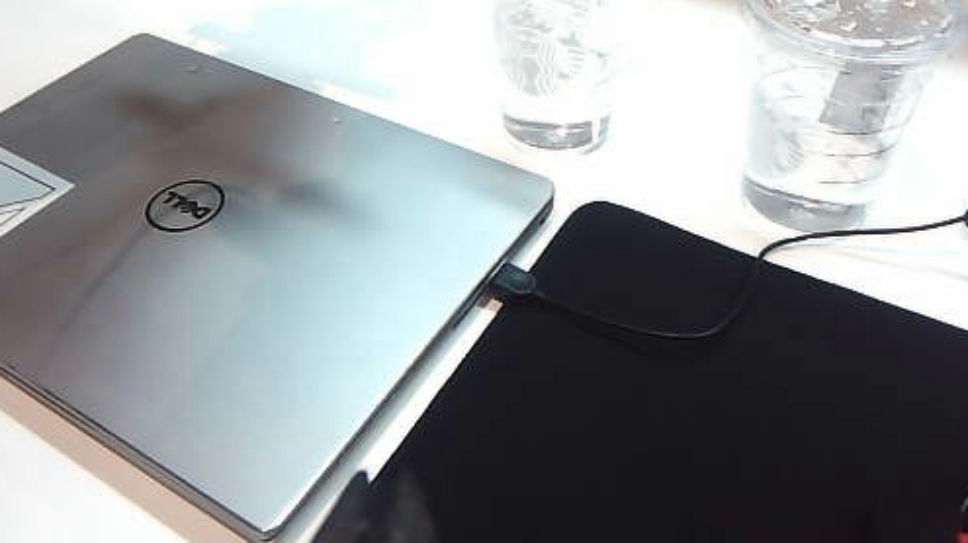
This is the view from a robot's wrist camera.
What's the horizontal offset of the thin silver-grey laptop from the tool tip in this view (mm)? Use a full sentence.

The lateral offset of the thin silver-grey laptop from the gripper fingertips is 124 mm to the left.

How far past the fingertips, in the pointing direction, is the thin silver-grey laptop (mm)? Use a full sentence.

The axial distance from the jaws to the thin silver-grey laptop is 283 mm.

